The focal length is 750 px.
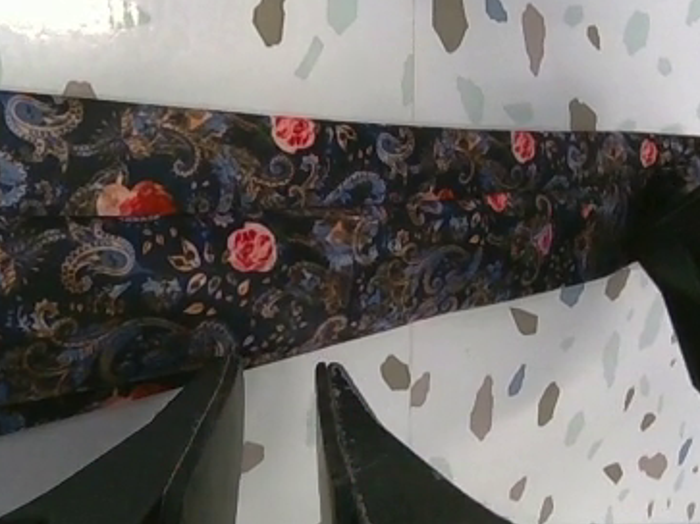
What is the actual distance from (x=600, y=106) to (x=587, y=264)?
56 millimetres

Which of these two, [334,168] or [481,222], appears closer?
[334,168]

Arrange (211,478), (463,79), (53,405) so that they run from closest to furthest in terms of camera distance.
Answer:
(211,478) < (53,405) < (463,79)

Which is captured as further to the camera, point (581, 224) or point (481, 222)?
point (581, 224)

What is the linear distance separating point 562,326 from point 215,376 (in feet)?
0.549

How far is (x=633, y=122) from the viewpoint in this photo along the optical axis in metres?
0.279

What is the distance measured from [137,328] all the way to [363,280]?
0.197 feet

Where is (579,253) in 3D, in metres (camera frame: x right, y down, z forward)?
(0.074, -0.003, 0.247)

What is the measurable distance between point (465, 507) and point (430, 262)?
11.9 centimetres

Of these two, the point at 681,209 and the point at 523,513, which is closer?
the point at 681,209

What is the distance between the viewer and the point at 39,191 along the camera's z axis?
4.89 inches

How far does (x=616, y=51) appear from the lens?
0.263 meters

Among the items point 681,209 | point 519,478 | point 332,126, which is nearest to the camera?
point 332,126

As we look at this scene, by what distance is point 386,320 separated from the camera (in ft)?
0.624

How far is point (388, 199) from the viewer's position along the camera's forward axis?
186 millimetres

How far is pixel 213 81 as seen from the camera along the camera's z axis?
0.152m

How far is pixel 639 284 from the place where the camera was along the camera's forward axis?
0.994 feet

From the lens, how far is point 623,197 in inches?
10.33

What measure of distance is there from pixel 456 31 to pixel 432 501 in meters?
0.151

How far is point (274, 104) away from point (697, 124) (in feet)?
0.738

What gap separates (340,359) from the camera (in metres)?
0.190

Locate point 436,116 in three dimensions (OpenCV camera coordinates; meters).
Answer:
(0.023, -0.039, 0.202)

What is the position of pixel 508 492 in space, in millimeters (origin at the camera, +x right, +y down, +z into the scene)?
(53, 78, 257)
